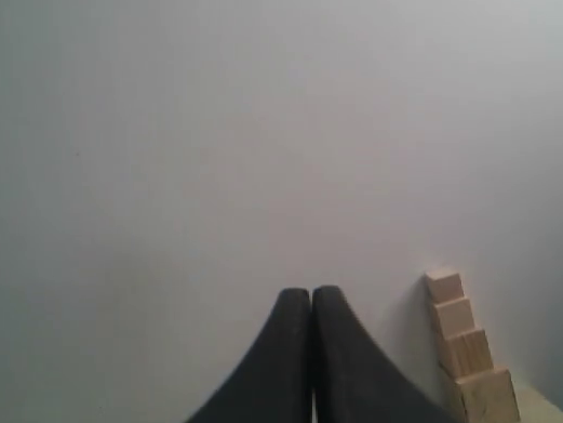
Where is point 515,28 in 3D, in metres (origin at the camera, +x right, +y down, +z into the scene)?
(0.349, -0.272, 0.772)

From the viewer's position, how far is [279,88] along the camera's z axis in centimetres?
75.0

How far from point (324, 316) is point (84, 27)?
73.1cm

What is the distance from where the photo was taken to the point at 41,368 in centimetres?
77.5

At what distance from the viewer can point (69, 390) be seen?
78.2 cm

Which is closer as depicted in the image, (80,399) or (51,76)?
(51,76)

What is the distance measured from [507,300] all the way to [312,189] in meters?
0.347

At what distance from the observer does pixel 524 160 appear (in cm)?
79.5

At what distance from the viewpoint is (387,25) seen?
2.477ft

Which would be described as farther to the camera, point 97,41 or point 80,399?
point 80,399

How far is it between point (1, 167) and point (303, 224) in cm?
41.6

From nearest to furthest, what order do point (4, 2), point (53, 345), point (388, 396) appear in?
1. point (388, 396)
2. point (4, 2)
3. point (53, 345)

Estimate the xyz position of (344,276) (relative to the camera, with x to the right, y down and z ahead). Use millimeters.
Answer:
(93, 96, 793)

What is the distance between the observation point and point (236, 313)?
2.582ft

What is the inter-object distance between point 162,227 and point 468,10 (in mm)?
545

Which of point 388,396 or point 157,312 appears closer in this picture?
point 388,396

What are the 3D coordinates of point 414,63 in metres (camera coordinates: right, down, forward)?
(0.195, -0.217, 0.764)

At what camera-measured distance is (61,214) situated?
74.7 cm

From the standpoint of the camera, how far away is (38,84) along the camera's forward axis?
726 millimetres

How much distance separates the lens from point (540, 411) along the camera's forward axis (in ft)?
2.552

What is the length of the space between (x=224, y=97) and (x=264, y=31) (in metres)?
0.109

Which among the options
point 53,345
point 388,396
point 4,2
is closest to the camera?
point 388,396

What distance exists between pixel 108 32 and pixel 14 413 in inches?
21.36
